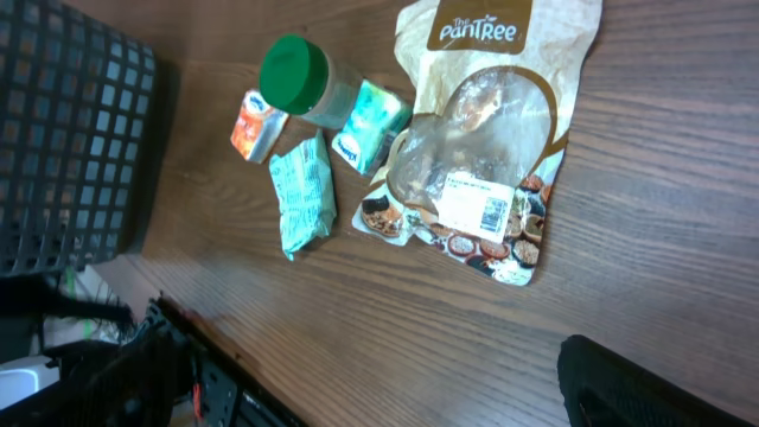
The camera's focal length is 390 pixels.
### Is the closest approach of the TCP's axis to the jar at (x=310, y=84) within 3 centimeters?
no

